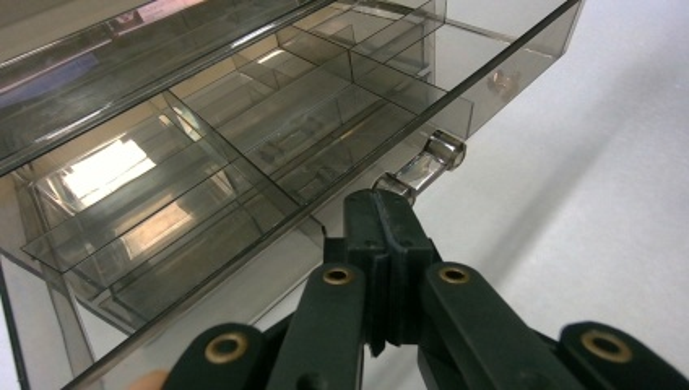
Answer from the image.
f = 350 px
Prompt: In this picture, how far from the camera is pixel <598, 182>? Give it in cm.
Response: Its depth is about 20.8 cm.

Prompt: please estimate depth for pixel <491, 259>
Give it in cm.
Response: Maybe 18.9 cm.

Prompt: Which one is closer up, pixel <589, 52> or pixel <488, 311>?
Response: Should be pixel <488, 311>.

